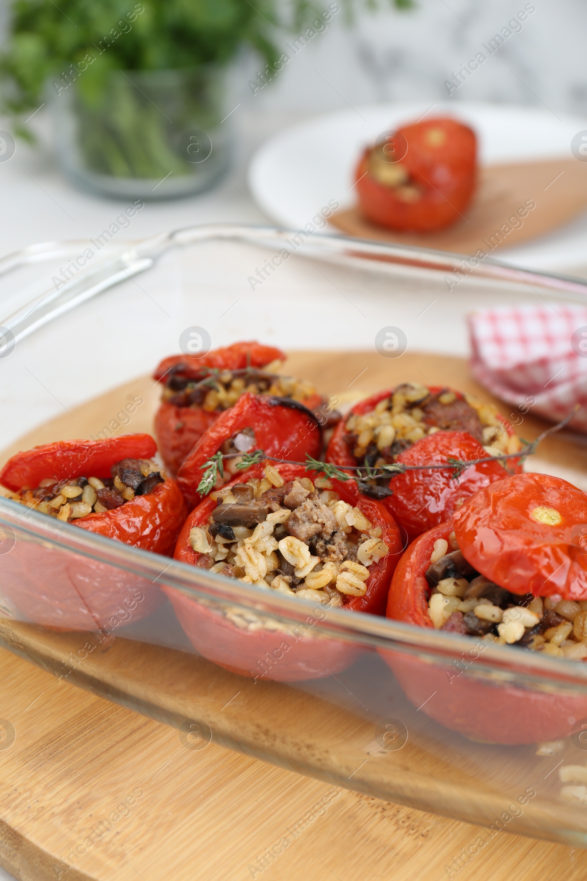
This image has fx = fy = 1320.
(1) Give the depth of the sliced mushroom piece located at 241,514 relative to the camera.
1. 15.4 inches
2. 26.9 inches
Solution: 1
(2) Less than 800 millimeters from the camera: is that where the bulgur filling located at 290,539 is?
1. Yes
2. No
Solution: 1
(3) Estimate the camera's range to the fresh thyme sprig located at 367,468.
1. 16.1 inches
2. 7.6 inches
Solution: 1
